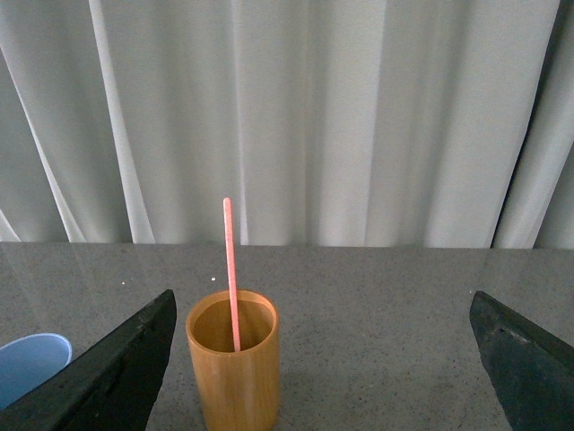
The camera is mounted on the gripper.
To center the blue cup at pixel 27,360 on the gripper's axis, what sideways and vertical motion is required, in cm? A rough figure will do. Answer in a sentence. It's 25 centimetres left and 20 centimetres down.
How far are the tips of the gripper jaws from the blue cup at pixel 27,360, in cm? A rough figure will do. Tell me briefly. About 35 centimetres.
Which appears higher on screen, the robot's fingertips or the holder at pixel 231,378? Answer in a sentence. The robot's fingertips are higher in the picture.
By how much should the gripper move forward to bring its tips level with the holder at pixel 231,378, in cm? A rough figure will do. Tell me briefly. Estimated 11 centimetres.
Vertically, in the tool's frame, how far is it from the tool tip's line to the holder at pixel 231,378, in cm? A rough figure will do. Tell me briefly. 19 centimetres down in the tool frame.
